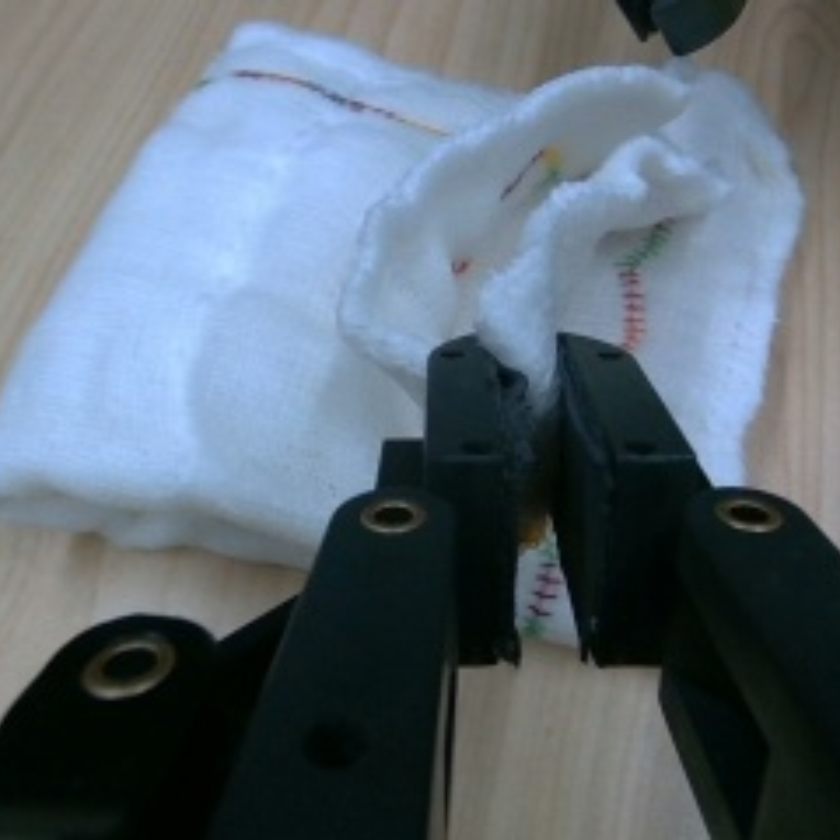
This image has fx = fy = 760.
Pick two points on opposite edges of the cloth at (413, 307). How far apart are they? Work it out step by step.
Actual span: about 14.2 cm
Edge pixels: (66, 274), (767, 341)
Span in the image = sqrt((767 - 66)^2 + (341 - 274)^2) = 704 px
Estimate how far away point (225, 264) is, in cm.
14.8
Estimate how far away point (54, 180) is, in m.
0.207
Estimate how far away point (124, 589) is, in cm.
15.1
